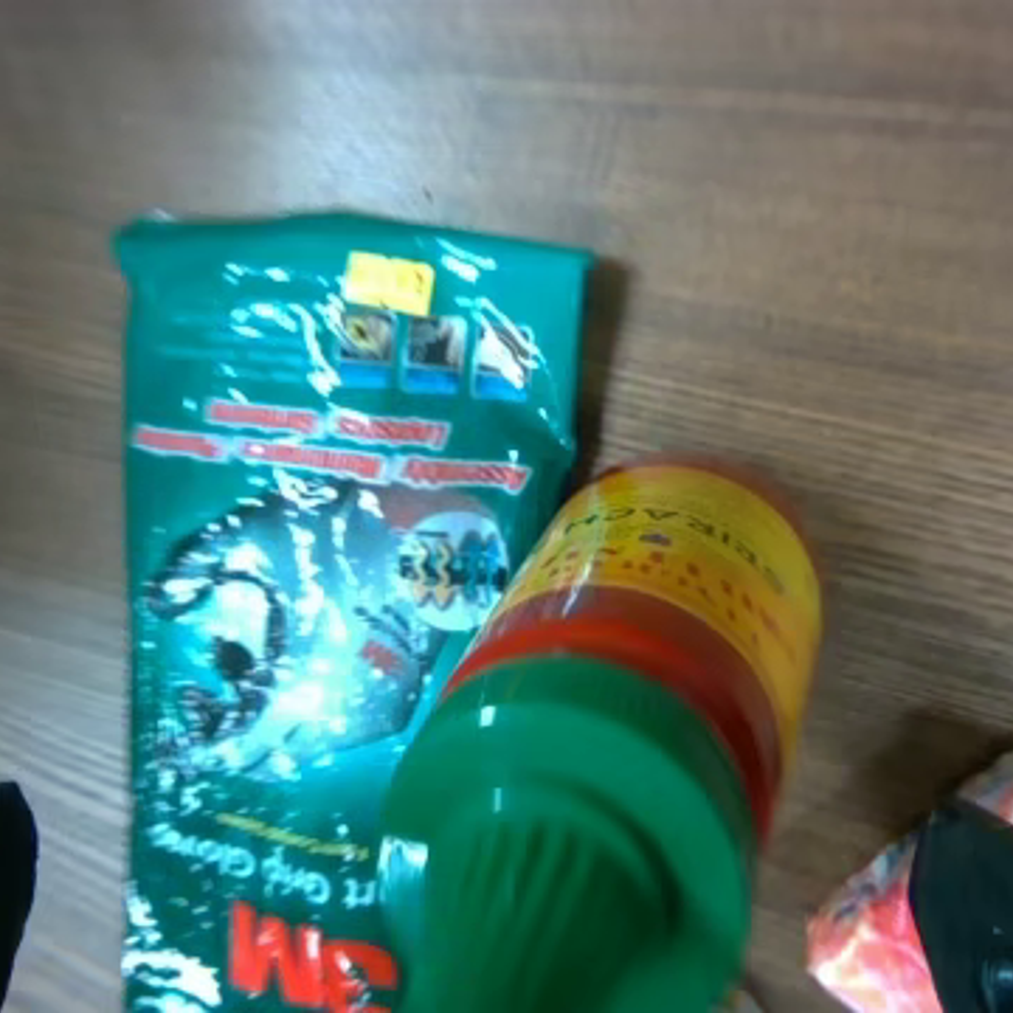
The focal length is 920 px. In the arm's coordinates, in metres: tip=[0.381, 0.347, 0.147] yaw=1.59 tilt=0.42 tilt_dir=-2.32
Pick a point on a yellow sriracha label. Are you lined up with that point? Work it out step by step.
Yellow sriracha label: at (665, 533)
Spot straight below the gripper: (513, 773)
Offset right in the image ~ 0.011 m
Offset up in the image ~ 0.022 m
Image right, in the arm's axes = (cos(yaw), sin(yaw)) = (cos(1.59), sin(1.59)) = (-0.019, 1.000)
Image up, in the arm's axes = (-sin(yaw), cos(yaw)) = (-1.000, -0.019)
Move = offset right * image right + offset up * image up = 0.011 * (-0.019, 1.000) + 0.022 * (-1.000, -0.019) = (-0.022, 0.011) m
Target = tip + move = (0.381, 0.347) + (-0.022, 0.011) = (0.359, 0.358) m
Distance to move = sqrt((-0.022)**2 + 0.011**2) = 0.025 m
Lined up (within 0.02 m)? 0.025 >= 0.02, so no
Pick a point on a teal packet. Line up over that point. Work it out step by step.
Teal packet: at (353, 341)
Spot straight below the gripper: (513, 773)
Offset right in the image ~ -0.074 m
Offset up in the image ~ 0.056 m
Image right, in the arm's axes = (cos(yaw), sin(yaw)) = (cos(1.59), sin(1.59)) = (-0.019, 1.000)
Image up, in the arm's axes = (-sin(yaw), cos(yaw)) = (-1.000, -0.019)
Move = offset right * image right + offset up * image up = -0.074 * (-0.019, 1.000) + 0.056 * (-1.000, -0.019) = (-0.055, -0.075) m
Target = tip + move = (0.381, 0.347) + (-0.055, -0.075) = (0.326, 0.272) m
Distance to move = sqrt((-0.055)**2 + (-0.075)**2) = 0.093 m
Lined up before moving (within 0.02 m)? 0.093 >= 0.02, so no
